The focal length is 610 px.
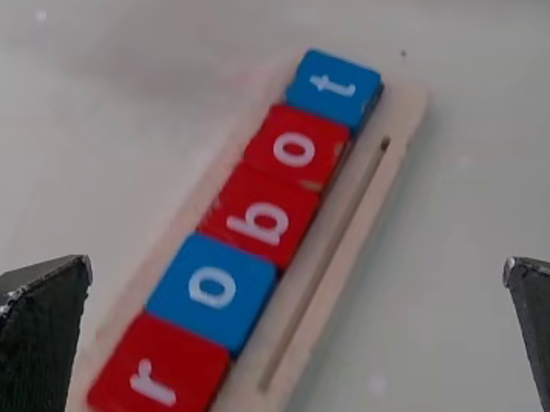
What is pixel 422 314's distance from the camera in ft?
0.63

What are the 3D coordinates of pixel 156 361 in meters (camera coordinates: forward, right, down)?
(0.170, -0.034, 0.044)

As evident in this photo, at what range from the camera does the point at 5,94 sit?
0.24 metres

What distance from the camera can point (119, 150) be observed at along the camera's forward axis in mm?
225

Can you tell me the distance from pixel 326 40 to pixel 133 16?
84mm

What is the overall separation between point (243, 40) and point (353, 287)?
122 millimetres

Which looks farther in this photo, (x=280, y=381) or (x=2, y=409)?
(x=280, y=381)

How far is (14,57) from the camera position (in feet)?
0.81

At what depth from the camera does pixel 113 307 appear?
0.608ft

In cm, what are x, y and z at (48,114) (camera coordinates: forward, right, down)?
(23.2, -8.7, -3.5)

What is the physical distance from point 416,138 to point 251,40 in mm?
82

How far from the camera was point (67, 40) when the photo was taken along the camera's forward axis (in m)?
0.25

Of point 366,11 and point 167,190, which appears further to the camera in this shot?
point 366,11

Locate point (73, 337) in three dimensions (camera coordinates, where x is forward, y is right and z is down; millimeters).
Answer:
(92, -31, 20)

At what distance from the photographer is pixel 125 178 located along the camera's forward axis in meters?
0.22

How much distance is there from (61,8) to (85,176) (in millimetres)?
93

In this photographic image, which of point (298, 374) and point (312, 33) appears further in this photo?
point (312, 33)

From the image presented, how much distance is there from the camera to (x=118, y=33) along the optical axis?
0.26 metres

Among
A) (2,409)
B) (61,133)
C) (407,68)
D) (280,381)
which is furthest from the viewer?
(407,68)

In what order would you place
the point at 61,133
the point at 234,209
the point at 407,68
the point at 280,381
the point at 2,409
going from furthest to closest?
the point at 407,68
the point at 61,133
the point at 234,209
the point at 280,381
the point at 2,409

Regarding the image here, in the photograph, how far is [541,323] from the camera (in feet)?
0.30

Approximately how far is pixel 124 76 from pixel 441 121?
0.415 feet

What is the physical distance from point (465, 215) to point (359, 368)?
70 millimetres
